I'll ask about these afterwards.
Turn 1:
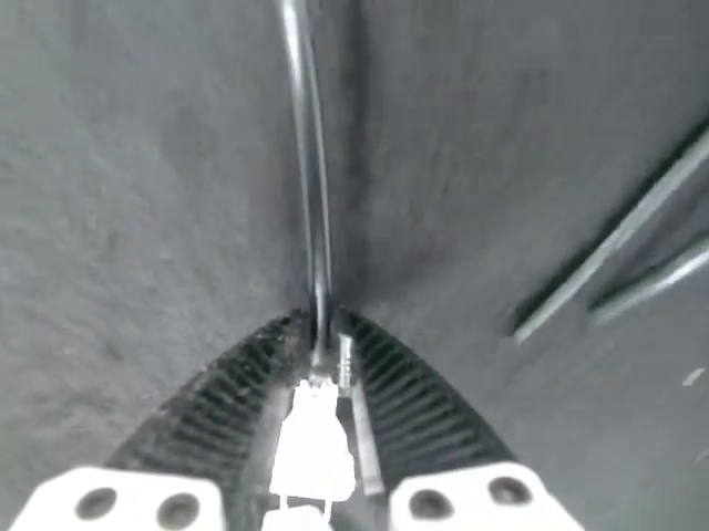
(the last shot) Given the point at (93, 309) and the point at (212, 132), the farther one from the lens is the point at (93, 309).
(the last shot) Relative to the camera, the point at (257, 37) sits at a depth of four inches.
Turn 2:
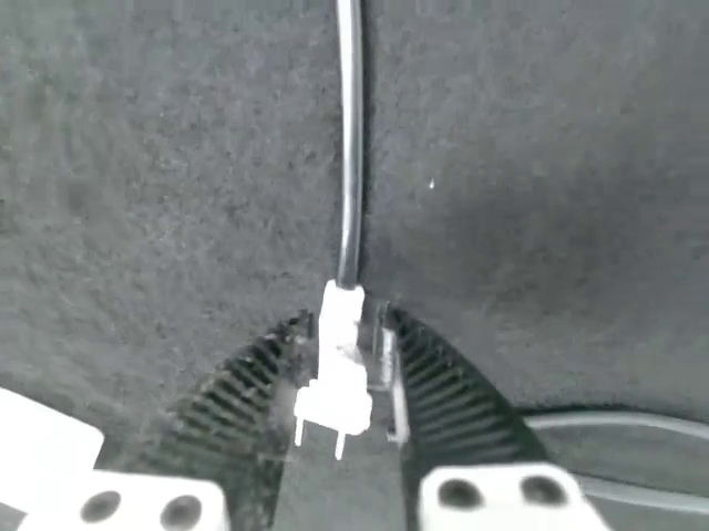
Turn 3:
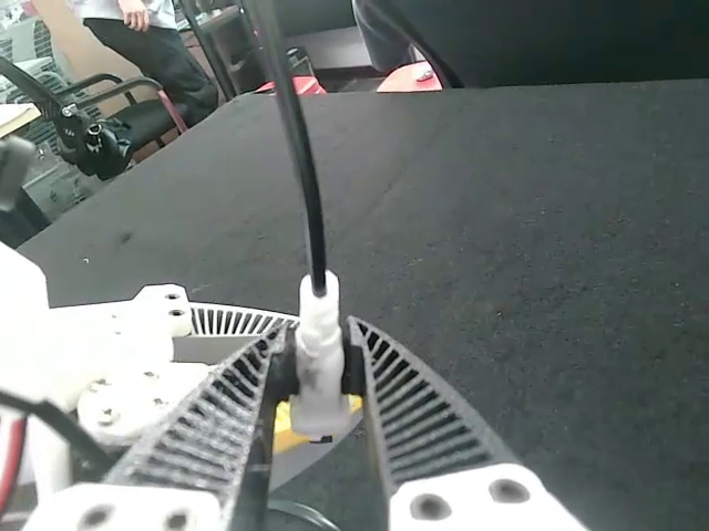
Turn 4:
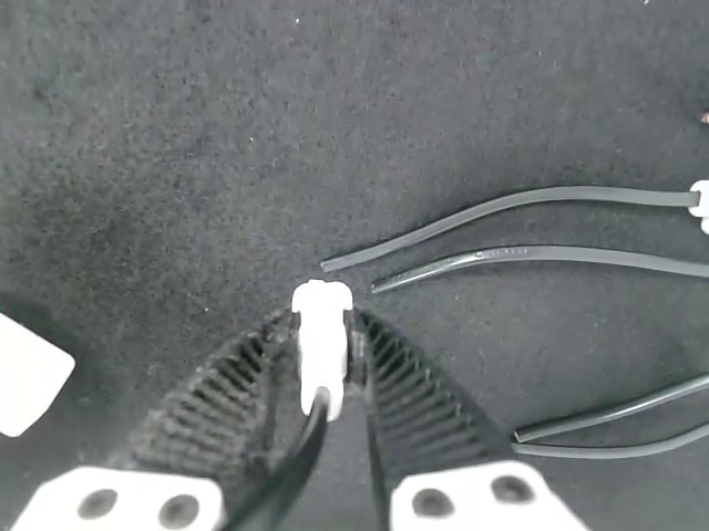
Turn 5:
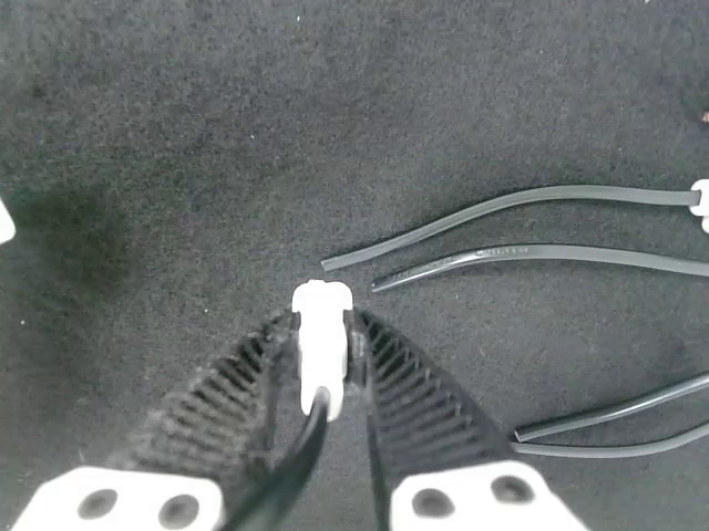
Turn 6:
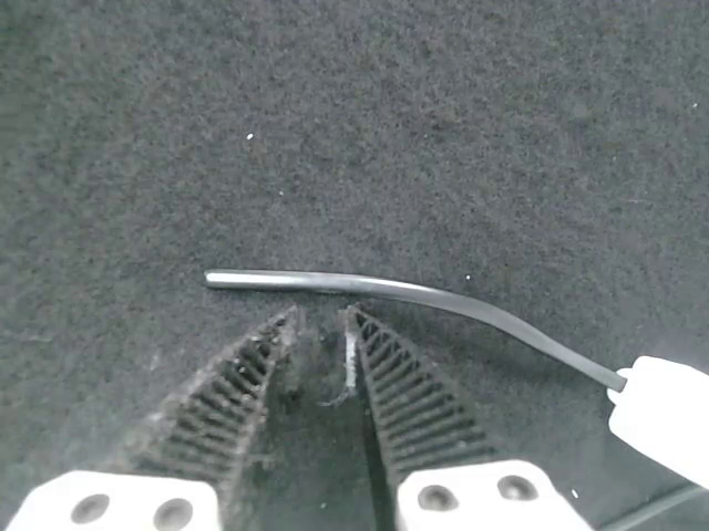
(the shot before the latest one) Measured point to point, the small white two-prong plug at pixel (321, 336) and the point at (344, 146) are three inches apart.
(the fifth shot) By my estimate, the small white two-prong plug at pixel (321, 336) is five inches from the camera.
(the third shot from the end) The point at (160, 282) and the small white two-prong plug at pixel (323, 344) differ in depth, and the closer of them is the small white two-prong plug at pixel (323, 344).
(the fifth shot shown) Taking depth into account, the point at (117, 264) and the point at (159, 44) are three inches apart.
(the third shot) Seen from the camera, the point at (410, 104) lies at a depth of twenty inches.
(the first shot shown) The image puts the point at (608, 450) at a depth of six inches.
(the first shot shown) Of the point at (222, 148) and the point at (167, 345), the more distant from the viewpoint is the point at (167, 345).
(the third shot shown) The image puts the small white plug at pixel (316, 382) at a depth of five inches.
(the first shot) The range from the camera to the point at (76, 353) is six inches.
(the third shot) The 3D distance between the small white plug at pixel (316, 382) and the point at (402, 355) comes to one inch.
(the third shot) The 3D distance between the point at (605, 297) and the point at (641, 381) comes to two inches.
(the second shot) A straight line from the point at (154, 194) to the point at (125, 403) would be three inches long.
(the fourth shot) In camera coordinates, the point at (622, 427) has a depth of eight inches.
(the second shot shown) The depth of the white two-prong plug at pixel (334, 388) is five inches.
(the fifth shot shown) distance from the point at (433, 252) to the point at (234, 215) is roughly three inches
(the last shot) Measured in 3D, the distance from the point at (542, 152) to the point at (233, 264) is four inches.
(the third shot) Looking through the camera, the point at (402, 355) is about four inches away.
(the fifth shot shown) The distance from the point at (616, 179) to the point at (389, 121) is three inches.
